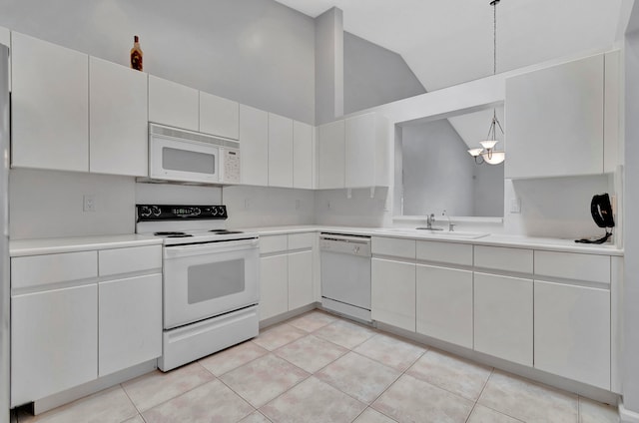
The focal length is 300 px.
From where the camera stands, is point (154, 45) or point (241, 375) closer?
point (241, 375)

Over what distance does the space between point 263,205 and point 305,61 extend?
204 cm

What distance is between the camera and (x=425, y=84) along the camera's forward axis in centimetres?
560

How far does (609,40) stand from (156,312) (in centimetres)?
601

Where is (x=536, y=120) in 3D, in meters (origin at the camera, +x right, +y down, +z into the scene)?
(1.55, -0.65, 2.17)

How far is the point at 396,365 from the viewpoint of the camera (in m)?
2.21

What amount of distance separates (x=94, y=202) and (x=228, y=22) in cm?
228

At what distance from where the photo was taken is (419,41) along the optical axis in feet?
15.2

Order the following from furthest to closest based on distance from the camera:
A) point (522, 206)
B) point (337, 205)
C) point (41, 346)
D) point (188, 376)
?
point (337, 205) → point (522, 206) → point (188, 376) → point (41, 346)

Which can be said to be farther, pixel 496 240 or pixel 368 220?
pixel 368 220

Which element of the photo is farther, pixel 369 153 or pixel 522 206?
pixel 369 153

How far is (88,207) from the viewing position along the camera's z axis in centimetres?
231

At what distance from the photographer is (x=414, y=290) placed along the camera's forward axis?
2514 mm

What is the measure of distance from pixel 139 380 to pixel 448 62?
5.68m

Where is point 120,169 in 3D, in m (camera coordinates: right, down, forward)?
(-1.45, -0.31, 2.21)

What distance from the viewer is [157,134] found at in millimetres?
2355

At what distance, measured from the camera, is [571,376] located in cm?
183

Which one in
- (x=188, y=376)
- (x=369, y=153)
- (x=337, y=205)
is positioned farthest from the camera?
(x=337, y=205)

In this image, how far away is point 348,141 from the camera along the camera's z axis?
341 centimetres

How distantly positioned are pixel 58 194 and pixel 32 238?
1.12ft

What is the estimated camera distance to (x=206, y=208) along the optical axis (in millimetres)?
2965

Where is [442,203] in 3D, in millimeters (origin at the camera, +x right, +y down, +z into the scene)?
(2120, -146, 5242)

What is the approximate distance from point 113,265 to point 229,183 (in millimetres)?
1213
